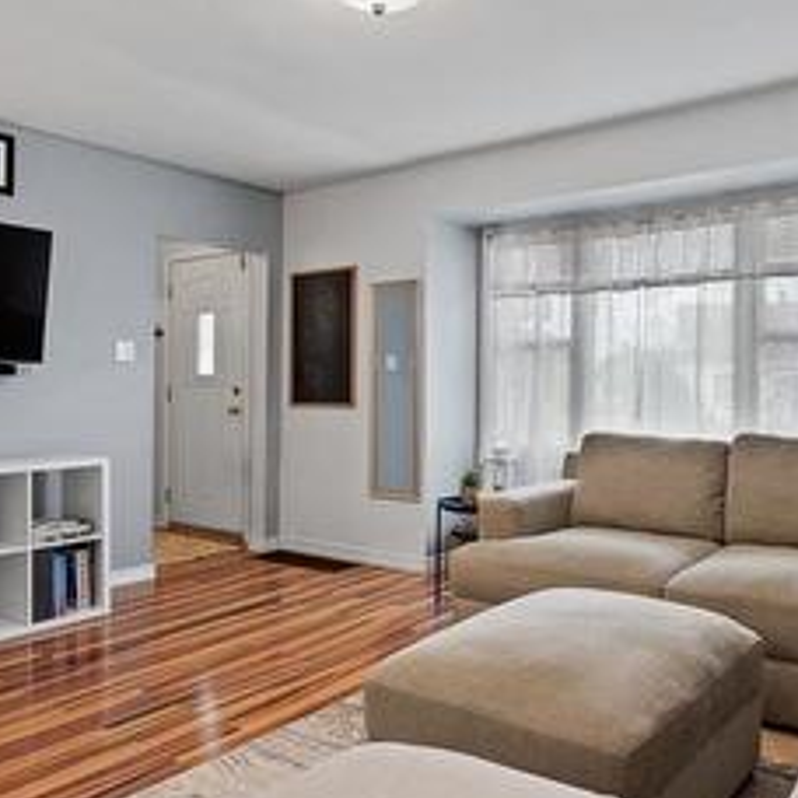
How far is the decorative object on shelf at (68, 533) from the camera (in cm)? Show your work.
Edge pixels: (31, 534), (95, 526)
Real size ≈ 30.7 cm
Apparent size = sqrt((95 - 31)^2 + (534 - 526)^2) = 64 px
Focal length ≈ 790 px
Distance = focal length * real size / apparent size = 790 * 30.7 / 64 = 379.0 cm
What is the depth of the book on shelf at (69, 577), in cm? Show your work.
Edge pixels: (65, 546), (65, 616)
Real size ≈ 33.5 cm
Apparent size = 616 - 546 = 70 px
Distance = focal length * real size / apparent size = 790 * 33.5 / 70 = 378.1 cm
